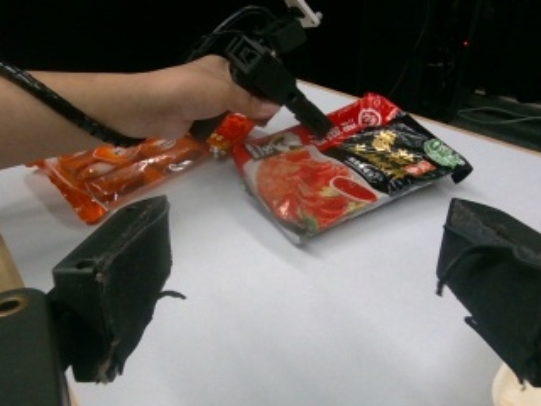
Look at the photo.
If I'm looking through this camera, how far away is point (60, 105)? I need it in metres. 0.277 metres or so.
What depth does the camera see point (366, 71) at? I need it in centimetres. Depth: 155.2 centimetres.
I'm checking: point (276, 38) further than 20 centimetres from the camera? Yep
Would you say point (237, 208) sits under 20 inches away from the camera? Yep
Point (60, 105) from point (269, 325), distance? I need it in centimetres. Looks like 22.8 centimetres.
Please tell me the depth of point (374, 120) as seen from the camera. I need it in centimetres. It's about 42.0 centimetres away.
